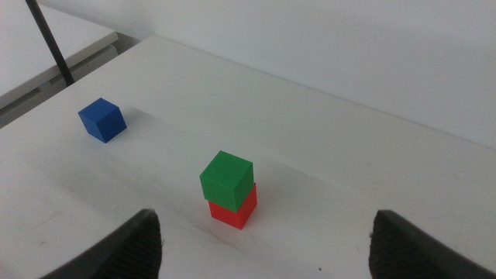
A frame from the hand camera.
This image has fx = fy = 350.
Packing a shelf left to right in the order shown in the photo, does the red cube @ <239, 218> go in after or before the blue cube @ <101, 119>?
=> after
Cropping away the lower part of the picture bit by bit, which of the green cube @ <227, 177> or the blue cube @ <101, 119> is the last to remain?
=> the blue cube
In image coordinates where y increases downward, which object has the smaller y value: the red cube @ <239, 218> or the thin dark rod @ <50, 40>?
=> the thin dark rod
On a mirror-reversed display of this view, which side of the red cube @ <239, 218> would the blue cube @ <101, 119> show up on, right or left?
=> right
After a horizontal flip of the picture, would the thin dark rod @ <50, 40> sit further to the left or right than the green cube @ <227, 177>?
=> right
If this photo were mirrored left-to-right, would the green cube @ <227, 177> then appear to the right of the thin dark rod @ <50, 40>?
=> no
